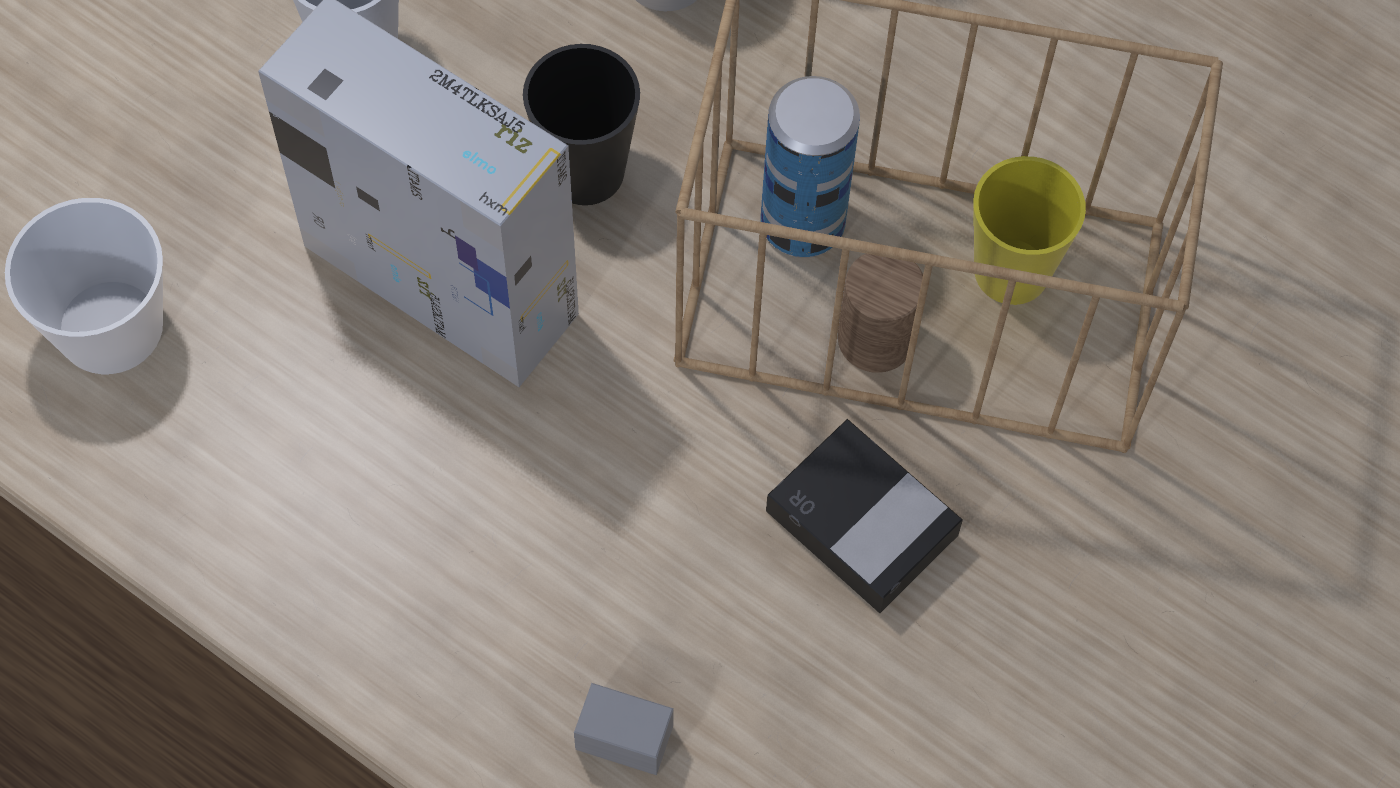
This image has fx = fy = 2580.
The cylinder located at <878, 312> and the cup located at <586, 110> sit about twenty-four centimetres from each other.
The vector from the spot at <1182, 26> to the spot at <338, 641> has a length of sixty-seven centimetres.
Looking through the camera, the cup located at <586, 110> is about one hundred sixty centimetres away.
The depth of the spot at <845, 402> is one hundred fifty-six centimetres.
In this image, the depth of the can located at <809, 161> is roughly one hundred forty-nine centimetres.
